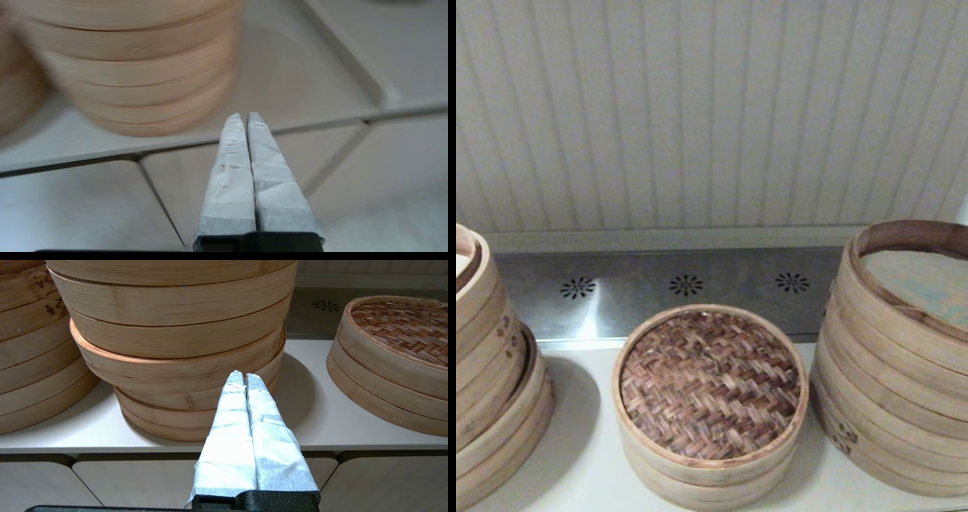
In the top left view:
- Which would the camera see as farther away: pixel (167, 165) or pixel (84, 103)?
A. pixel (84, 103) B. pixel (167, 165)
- B.
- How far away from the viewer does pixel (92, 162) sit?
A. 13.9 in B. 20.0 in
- A.
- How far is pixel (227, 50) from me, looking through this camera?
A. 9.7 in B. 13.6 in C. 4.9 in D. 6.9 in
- B.
